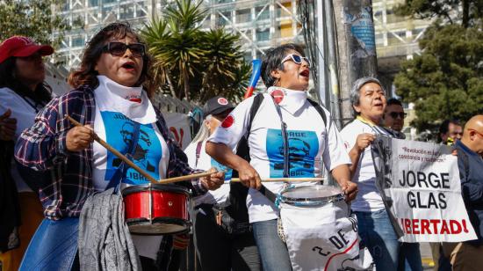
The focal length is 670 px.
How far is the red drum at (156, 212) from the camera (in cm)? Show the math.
Edge pixels: (124, 209), (190, 209)
Actual size: about 28.9 cm
Size in pixels = 190 - 124 = 66 px
Distance from the camera = focal length * actual size / size in pixels = 670 * 28.9 / 66 = 293.4 cm
